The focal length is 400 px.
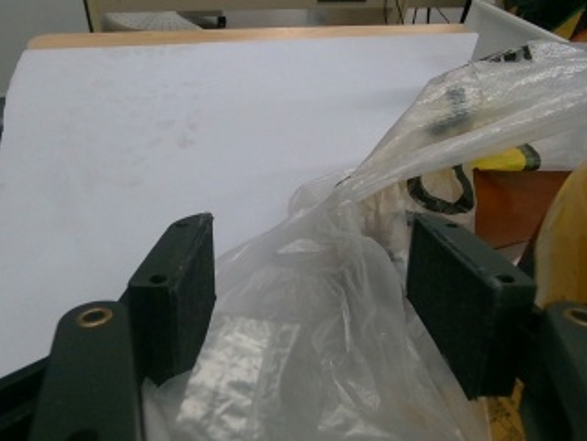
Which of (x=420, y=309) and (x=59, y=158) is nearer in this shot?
(x=420, y=309)

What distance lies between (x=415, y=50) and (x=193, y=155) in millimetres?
328

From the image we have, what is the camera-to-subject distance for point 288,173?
10.73 inches

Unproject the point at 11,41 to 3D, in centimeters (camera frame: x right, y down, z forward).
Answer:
(-84.4, -53.6, 113.8)

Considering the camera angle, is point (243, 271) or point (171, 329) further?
point (243, 271)

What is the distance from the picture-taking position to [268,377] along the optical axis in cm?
15.8

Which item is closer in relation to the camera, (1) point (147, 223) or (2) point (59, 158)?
(1) point (147, 223)

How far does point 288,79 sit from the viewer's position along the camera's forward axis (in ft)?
1.231

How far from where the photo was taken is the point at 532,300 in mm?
70

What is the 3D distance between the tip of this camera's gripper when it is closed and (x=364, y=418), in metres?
0.080

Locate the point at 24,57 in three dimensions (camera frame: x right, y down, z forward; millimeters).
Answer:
(-244, -147, 345)

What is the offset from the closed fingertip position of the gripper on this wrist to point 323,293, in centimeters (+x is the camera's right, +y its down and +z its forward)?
(1.0, 2.6, 7.4)

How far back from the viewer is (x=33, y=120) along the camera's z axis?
0.280 metres

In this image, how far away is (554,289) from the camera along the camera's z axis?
74 millimetres

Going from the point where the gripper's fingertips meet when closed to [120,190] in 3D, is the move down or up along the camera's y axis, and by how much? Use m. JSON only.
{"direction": "up", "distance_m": 0.026}

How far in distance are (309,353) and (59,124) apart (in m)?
0.245

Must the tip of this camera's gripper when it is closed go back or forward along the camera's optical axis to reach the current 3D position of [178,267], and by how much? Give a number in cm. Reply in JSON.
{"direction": "back", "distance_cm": 3.9}

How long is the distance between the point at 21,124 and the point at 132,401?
30.1 centimetres

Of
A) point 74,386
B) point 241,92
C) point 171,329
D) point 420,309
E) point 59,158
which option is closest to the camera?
point 74,386

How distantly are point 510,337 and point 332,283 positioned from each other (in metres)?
0.121

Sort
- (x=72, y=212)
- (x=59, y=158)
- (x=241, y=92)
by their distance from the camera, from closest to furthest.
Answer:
(x=72, y=212), (x=59, y=158), (x=241, y=92)

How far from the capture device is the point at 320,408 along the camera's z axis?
15.3 centimetres

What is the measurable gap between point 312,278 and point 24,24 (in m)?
1.376

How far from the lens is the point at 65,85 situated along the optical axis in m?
0.320

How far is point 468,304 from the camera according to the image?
7.7 centimetres

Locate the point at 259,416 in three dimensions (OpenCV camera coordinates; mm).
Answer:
(-12, 70, 142)

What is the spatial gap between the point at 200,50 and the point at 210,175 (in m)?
0.206
